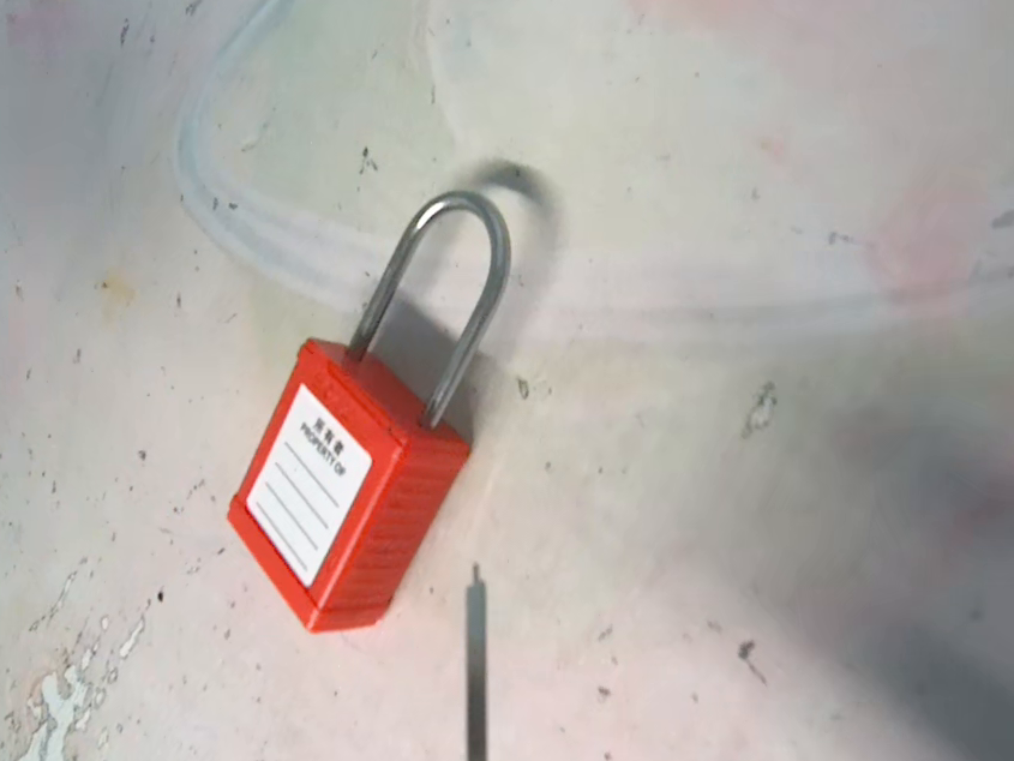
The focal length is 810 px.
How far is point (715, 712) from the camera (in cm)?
13.3
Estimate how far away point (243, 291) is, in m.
0.224
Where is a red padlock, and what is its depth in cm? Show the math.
Position in the image: (358, 462)
Opposite edges: (294, 366), (468, 446)
Apparent size = sqrt((468 - 294)^2 + (446 - 366)^2) = 192 px
Actual size: about 4.1 cm
Distance from the camera = focal length * actual size / apparent size = 810 * 4.1 / 192 = 17.3 cm
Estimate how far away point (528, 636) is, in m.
0.157
